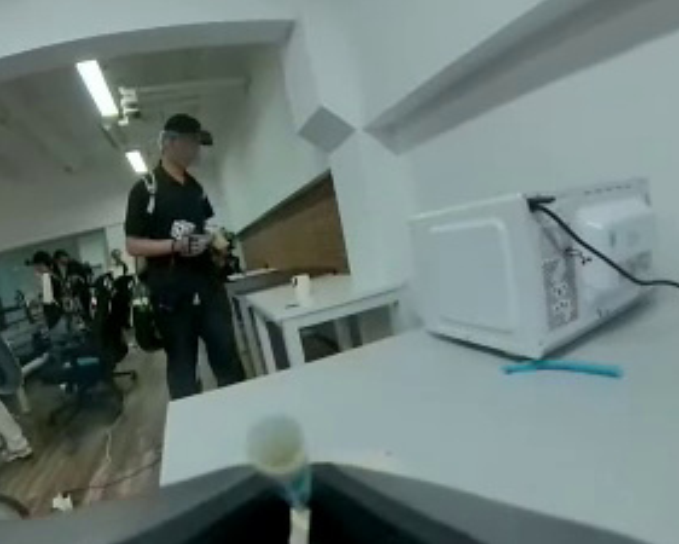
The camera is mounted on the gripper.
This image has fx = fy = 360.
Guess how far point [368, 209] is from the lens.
around 69.2 in

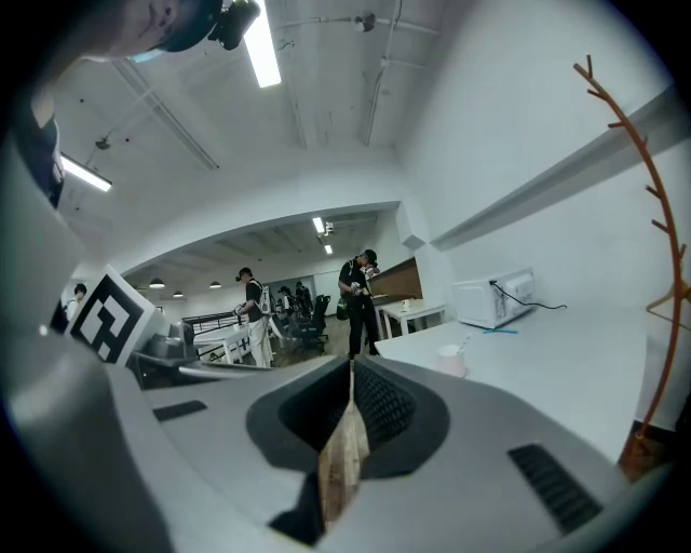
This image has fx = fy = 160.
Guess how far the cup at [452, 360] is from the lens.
around 15.7 in

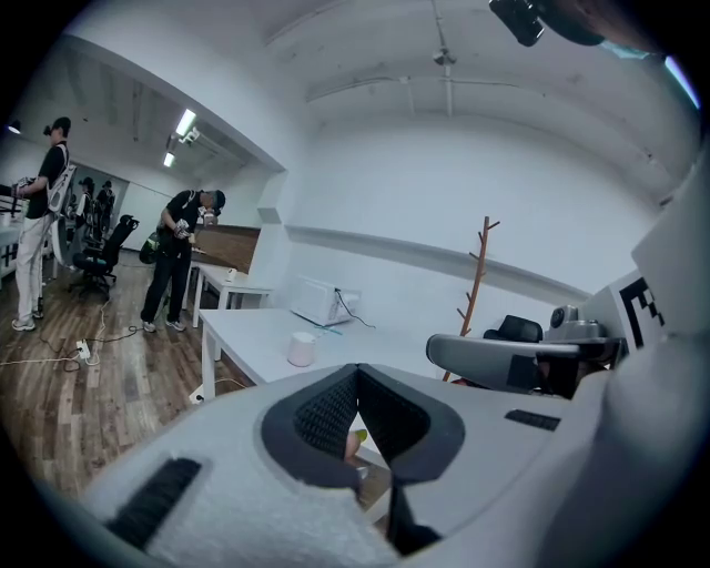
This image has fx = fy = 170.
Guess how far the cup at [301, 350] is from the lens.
around 19.4 in

